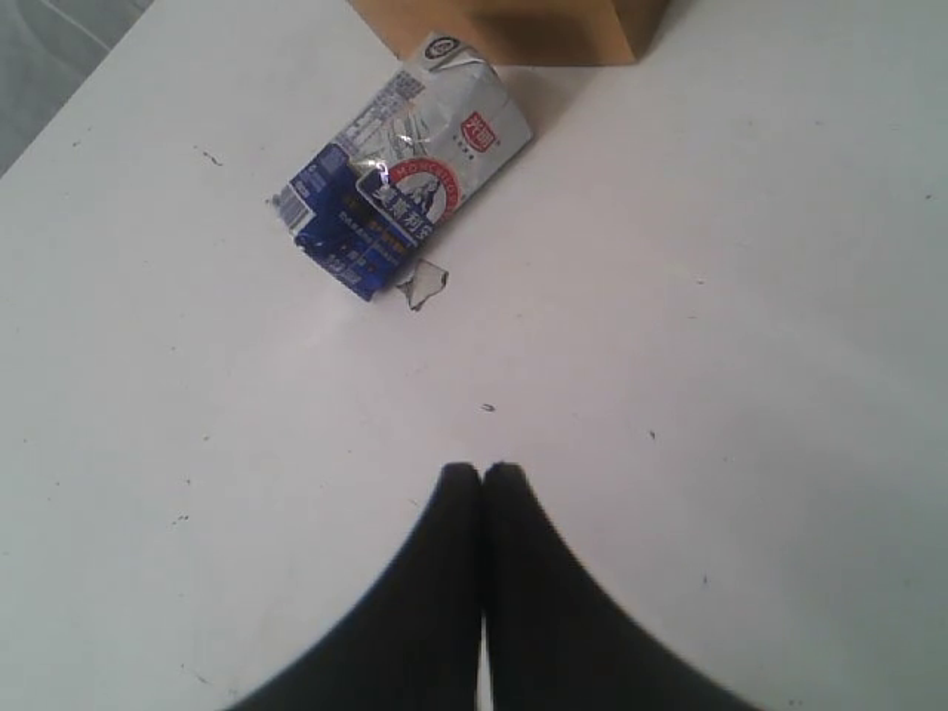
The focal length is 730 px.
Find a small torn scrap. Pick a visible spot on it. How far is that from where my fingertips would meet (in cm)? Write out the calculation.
Where the fingertips would meet: pixel (482, 517), depth ≈ 12.0 cm
Small torn scrap: pixel (430, 280), depth ≈ 30.3 cm
Forward = object depth − fingertip depth = 30.3 − 12.0 = 18.3 cm
Right of the fingertips ≈ -1.9 cm
Down from the fingertips ≈ -4.9 cm
Distance = √(forward² + right² + down²) = √(18.3² + (-1.9)² + (-4.9)²) = 19.0 cm
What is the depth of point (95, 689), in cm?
29.1
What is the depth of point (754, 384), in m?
0.214
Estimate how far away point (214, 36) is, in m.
0.536
